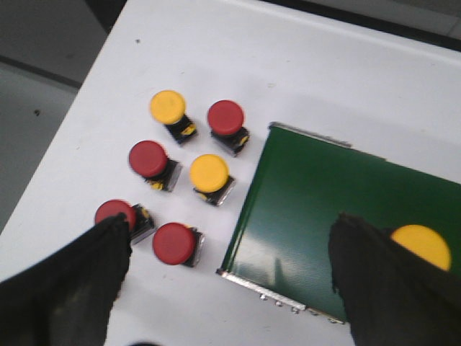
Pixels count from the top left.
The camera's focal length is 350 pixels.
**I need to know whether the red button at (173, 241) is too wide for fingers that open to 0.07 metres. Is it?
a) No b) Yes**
a

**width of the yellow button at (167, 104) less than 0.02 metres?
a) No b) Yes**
a

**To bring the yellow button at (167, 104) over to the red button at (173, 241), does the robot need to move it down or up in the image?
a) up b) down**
b

